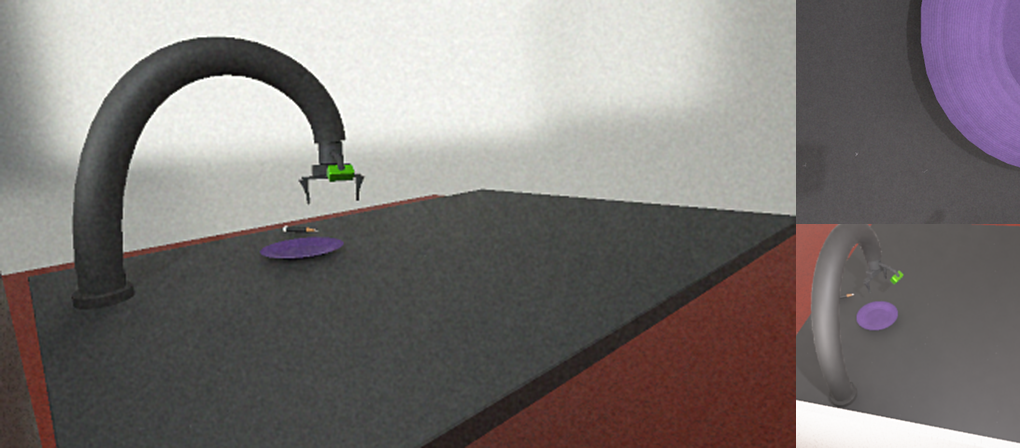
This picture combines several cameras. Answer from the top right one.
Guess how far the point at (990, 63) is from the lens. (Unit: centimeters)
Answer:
16.2 cm
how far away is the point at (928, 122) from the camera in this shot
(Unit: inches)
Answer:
7.6 in
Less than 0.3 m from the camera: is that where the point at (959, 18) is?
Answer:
yes
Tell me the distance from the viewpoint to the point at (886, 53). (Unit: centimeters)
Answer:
17.1 cm
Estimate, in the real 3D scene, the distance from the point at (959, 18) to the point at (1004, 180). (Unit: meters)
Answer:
0.118 m
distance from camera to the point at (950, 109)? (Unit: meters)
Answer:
0.170 m
